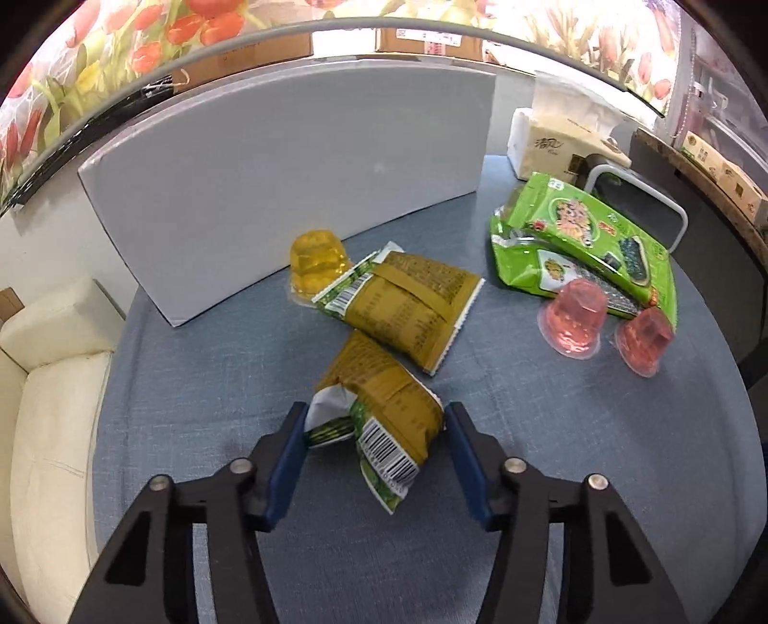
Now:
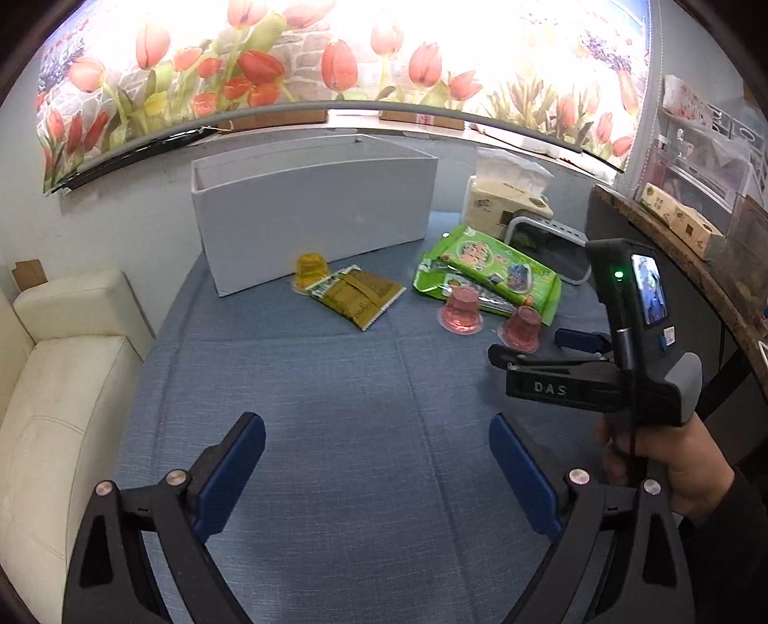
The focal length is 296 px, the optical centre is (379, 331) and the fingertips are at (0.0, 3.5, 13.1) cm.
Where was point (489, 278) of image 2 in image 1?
[604, 260]
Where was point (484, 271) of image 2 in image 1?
[595, 250]
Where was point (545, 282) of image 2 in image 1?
[661, 264]
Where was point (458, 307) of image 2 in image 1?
[583, 319]
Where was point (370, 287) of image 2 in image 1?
[430, 285]
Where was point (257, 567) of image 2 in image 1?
out of view
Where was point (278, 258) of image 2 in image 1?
[259, 250]
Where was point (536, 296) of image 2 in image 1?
[658, 288]
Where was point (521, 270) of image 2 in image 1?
[632, 245]
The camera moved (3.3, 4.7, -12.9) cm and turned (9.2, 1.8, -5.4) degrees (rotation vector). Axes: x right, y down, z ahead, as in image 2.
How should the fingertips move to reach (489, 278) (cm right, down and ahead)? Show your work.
Match in image 1: (604, 260)
Lens distortion: too large to triangulate
Depth ≈ 28.7 cm
Right of the camera ≈ 11.3 cm
Down from the camera ≈ -5.5 cm
Offset = (right, down, depth) - fingertips = (11.3, -5.5, 28.7) - (0.0, 3.5, 13.1) = (11.3, -9.0, 15.6) cm
Between the fingers? no
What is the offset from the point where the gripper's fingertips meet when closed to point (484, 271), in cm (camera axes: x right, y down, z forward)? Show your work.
Match in image 1: (595, 250)
Lens distortion: too large to triangulate
Depth ≈ 29.3 cm
Right of the camera ≈ 11.0 cm
Down from the camera ≈ -6.3 cm
Offset = (right, down, depth) - fingertips = (11.0, -6.3, 29.3) - (0.0, 3.5, 13.1) = (11.0, -9.8, 16.2) cm
Between the fingers? no
